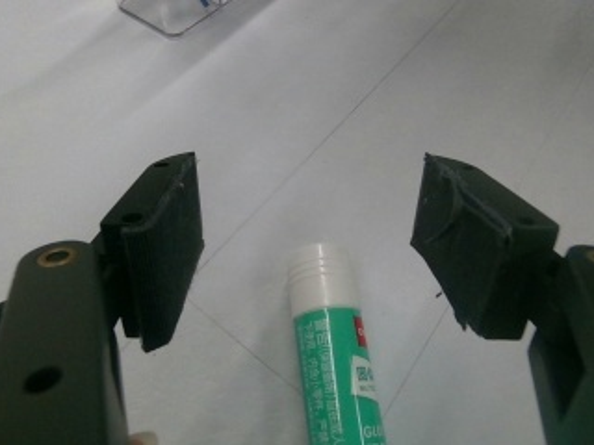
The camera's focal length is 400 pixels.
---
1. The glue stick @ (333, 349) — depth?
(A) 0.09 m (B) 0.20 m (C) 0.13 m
(C)
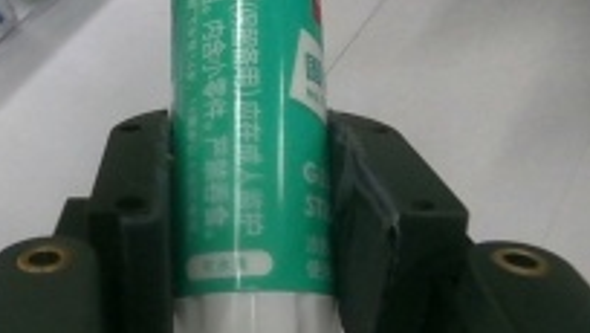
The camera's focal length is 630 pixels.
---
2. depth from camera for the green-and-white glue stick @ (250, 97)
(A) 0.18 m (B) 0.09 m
(B)
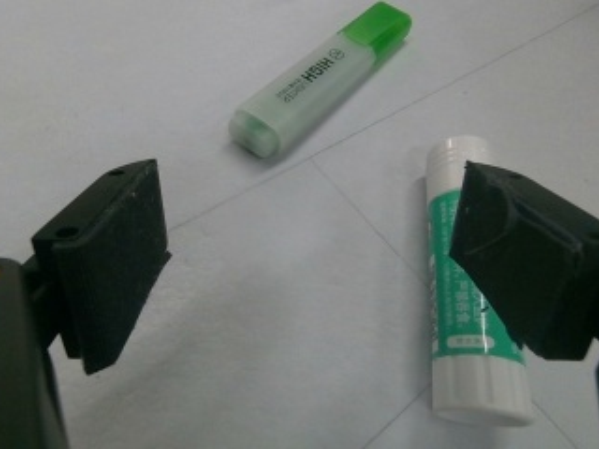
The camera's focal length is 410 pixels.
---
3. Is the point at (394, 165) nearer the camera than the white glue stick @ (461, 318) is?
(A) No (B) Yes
(A)
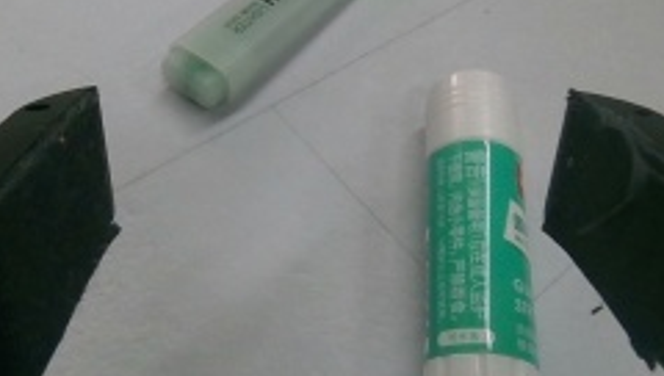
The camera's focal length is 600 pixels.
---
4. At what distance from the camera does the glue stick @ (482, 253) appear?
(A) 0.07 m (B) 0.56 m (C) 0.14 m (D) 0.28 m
(C)
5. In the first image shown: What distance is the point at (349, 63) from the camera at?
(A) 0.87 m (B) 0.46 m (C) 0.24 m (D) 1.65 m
(C)
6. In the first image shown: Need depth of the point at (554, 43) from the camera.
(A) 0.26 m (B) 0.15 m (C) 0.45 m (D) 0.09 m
(A)
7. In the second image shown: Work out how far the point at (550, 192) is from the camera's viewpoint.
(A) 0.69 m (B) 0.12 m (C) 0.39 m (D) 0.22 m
(D)
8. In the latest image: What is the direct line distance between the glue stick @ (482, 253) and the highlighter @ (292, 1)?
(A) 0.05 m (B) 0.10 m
(B)
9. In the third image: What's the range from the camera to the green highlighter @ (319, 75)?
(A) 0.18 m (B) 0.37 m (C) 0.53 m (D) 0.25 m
(A)
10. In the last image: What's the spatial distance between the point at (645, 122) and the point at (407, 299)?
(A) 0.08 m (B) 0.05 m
(A)
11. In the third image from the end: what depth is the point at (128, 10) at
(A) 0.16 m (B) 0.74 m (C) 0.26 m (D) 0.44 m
(C)
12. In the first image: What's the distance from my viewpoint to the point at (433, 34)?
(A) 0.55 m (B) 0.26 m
(B)
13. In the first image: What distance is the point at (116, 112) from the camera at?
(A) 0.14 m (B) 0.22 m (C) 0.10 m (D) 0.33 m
(B)
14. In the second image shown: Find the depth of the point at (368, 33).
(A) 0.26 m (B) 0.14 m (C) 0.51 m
(A)
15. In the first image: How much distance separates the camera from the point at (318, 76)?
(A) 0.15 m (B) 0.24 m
(B)
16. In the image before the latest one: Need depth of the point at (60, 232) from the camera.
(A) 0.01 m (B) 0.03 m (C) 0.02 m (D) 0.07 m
(D)
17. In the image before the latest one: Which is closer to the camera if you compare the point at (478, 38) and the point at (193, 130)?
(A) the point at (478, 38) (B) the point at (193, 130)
(B)
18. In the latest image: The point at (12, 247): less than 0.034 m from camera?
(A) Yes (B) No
(B)
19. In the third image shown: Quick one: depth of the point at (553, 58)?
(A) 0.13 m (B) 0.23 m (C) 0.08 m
(B)
